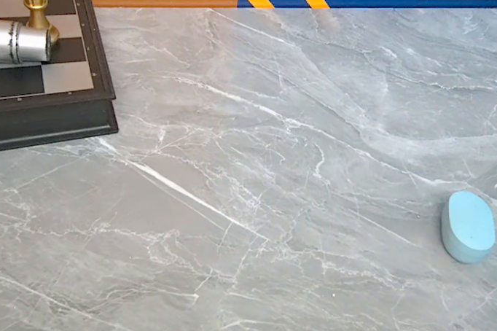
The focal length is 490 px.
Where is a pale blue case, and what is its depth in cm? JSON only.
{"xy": [468, 227], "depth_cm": 41.0}
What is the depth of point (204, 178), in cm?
41.7
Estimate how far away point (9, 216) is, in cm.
35.4
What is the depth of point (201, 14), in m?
0.586
